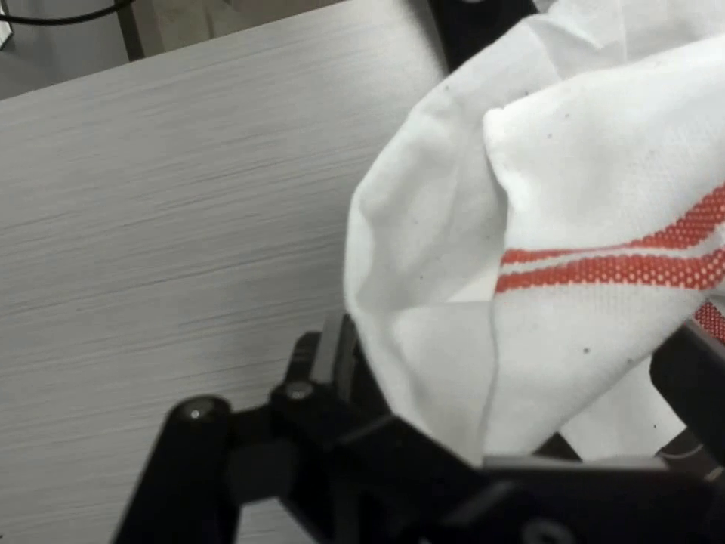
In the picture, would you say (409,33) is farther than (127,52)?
No

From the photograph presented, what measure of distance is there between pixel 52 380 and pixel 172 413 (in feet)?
0.84

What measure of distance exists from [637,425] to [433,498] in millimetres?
212

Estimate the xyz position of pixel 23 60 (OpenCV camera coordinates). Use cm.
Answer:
(-49.5, -31.0, 84.6)

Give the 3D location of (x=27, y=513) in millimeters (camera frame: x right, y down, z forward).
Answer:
(-195, 141, 336)

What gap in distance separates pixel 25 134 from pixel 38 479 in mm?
195

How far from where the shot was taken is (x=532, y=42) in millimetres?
189

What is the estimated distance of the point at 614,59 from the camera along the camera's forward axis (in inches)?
7.29

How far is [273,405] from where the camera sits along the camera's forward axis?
0.371 feet

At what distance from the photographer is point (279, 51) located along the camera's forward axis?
0.28 metres

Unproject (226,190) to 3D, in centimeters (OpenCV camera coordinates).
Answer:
(-7.0, -4.2, 29.3)

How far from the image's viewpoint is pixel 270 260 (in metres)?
0.29

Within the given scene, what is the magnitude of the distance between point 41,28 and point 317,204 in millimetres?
848

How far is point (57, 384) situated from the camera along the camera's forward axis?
1.056ft

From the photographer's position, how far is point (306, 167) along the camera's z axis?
28.4cm

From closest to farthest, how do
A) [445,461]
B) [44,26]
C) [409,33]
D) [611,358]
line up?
[445,461] < [611,358] < [409,33] < [44,26]

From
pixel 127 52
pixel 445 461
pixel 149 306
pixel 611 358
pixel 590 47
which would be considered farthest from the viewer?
pixel 127 52

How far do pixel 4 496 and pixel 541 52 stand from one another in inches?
14.65

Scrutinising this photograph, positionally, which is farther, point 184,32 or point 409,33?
point 184,32

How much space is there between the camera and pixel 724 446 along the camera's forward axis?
4.90 inches

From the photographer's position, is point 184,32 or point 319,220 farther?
point 184,32

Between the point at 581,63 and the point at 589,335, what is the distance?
0.10 m

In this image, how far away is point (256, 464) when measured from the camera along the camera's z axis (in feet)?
0.36
